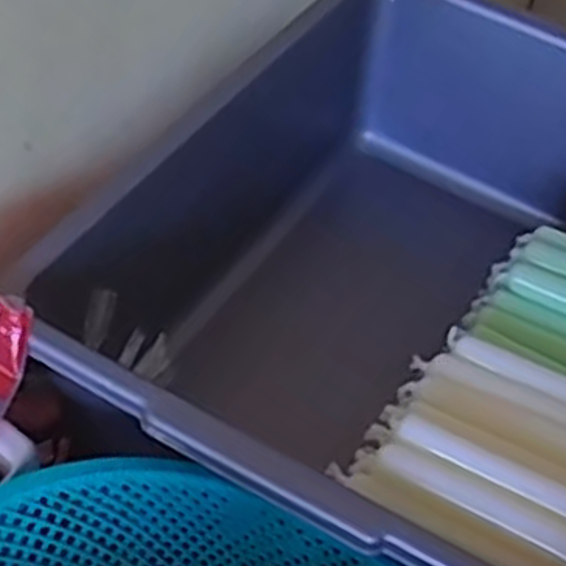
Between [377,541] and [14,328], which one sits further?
[14,328]

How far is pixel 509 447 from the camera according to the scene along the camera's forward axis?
0.441 meters

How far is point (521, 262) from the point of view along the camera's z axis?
0.543m

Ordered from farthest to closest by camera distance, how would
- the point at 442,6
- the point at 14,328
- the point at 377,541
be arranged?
the point at 442,6
the point at 14,328
the point at 377,541

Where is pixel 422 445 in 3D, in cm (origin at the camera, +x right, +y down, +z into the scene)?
(6.0, 7.0, 41.7)

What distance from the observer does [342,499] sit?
0.376 metres

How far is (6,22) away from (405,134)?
310mm

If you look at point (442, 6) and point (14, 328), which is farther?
point (442, 6)

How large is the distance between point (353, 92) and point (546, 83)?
0.424 ft

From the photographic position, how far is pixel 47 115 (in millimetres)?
523

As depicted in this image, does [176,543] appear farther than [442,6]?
No

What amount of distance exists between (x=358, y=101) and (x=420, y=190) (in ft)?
0.243

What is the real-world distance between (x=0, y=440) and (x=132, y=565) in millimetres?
80

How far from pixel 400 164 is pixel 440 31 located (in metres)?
0.094

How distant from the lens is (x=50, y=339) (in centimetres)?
42.0

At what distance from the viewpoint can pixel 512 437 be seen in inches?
17.46

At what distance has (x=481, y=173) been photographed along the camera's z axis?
0.691 meters

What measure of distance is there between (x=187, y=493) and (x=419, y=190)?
0.360 metres

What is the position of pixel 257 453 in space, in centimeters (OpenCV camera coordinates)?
(-1.0, 6.8, 38.6)

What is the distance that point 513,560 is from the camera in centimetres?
39.3

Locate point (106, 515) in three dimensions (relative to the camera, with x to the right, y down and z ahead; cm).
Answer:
(-7.6, 10.0, 41.4)

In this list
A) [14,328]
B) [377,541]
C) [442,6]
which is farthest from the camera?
[442,6]

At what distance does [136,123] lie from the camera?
22.48 inches
